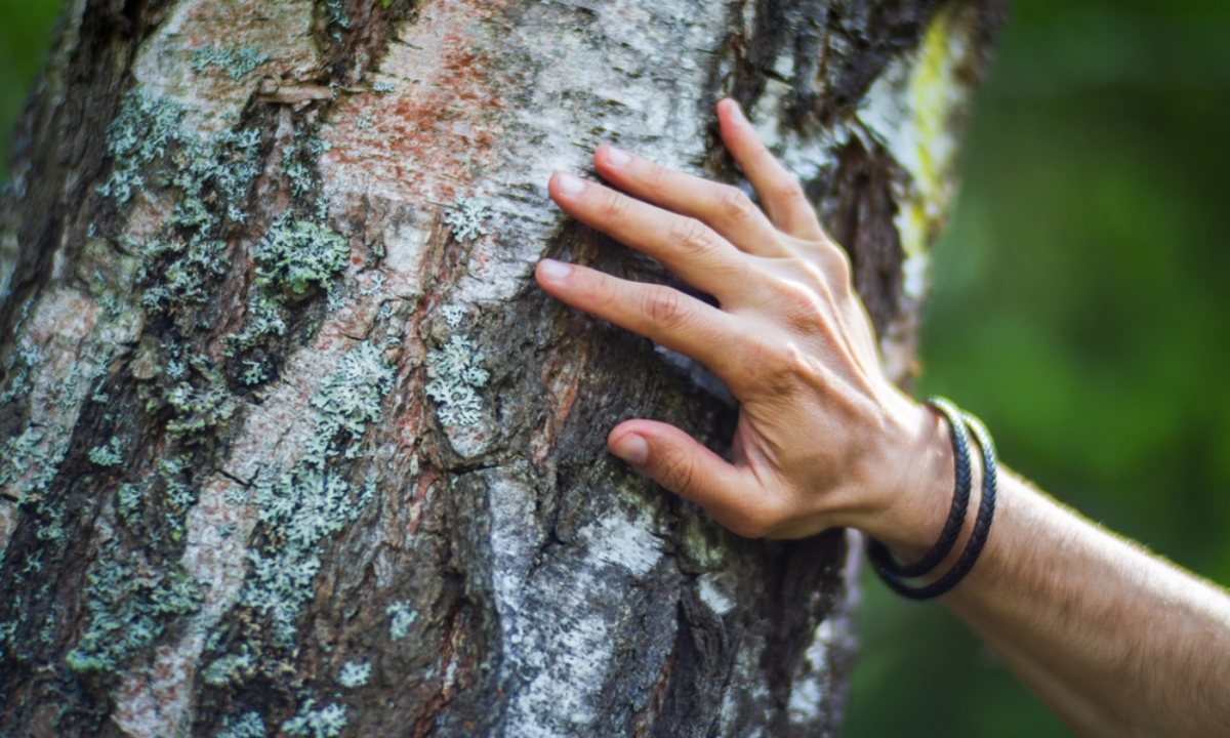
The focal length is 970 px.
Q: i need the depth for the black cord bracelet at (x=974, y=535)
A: 0.341 m.
